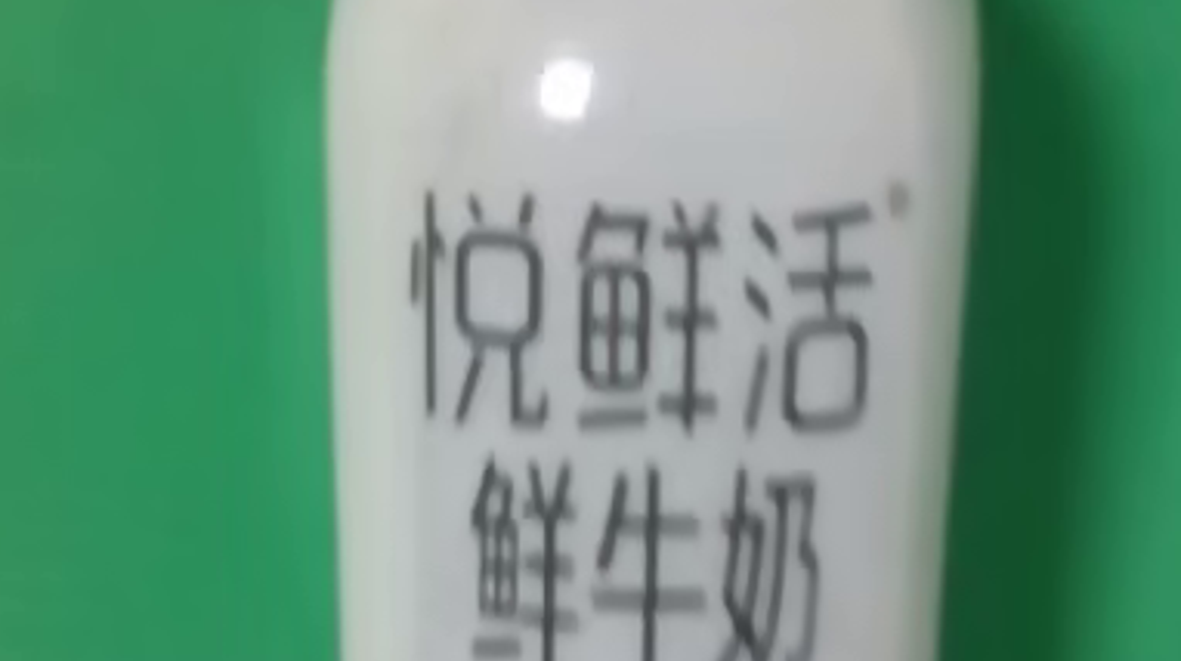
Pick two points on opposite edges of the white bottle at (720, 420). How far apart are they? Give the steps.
Real size ≈ 5.3 cm
Opposite edges: (335, 420), (950, 420)
Apparent size = 950 − 335 = 615 px
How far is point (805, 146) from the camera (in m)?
0.148
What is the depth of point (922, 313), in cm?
15.7
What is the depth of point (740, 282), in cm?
14.8
